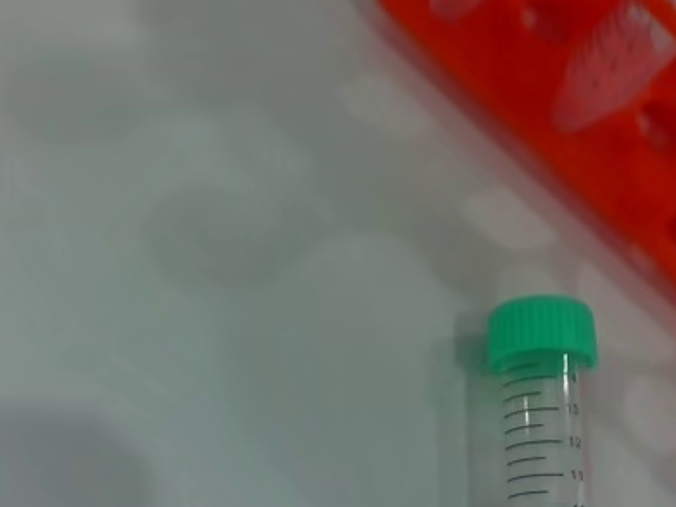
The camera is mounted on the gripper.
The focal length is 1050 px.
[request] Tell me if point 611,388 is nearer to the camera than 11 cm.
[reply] No
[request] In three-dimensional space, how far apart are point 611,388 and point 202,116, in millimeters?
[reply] Approx. 103 mm
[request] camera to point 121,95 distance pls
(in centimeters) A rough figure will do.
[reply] Approx. 21 cm
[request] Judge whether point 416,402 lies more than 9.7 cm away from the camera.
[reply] Yes
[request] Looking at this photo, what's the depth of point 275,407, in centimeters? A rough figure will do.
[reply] Approx. 20 cm
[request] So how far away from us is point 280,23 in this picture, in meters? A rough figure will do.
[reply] Approx. 0.23 m
